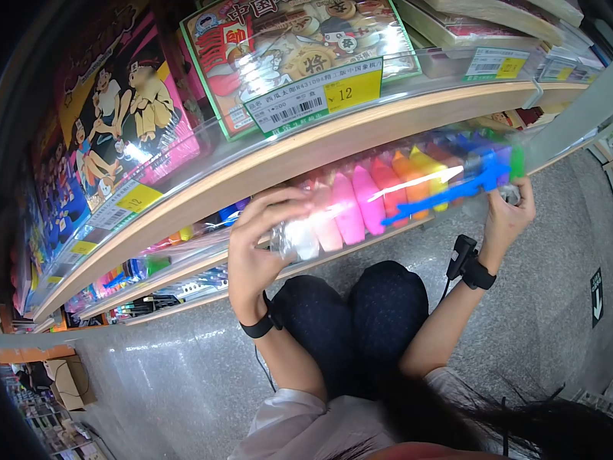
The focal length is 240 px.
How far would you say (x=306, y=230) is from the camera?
0.693 ft

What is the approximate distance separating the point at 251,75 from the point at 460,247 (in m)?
0.345

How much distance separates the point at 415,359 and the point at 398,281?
0.426 ft

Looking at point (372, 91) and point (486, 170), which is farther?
point (486, 170)

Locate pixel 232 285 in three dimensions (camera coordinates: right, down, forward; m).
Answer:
(-0.080, 0.060, 0.241)

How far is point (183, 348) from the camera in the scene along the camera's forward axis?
740mm

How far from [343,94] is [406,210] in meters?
0.114

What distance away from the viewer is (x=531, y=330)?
0.508 meters

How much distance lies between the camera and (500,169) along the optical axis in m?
0.171

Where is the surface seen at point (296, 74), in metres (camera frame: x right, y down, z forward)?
(-0.008, -0.092, 0.117)

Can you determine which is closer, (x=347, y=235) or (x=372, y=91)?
(x=372, y=91)

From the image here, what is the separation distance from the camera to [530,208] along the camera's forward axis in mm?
183

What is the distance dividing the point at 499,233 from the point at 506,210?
1.22 inches

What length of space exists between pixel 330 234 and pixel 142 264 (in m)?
0.357

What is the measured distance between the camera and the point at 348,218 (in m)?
0.204

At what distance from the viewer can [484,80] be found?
11.8 centimetres

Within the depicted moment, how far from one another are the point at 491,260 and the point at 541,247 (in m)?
0.696

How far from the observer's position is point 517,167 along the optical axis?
0.169 meters

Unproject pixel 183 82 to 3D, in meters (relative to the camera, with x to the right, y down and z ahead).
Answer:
(-0.089, -0.102, 0.124)

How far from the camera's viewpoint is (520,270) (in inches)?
21.68
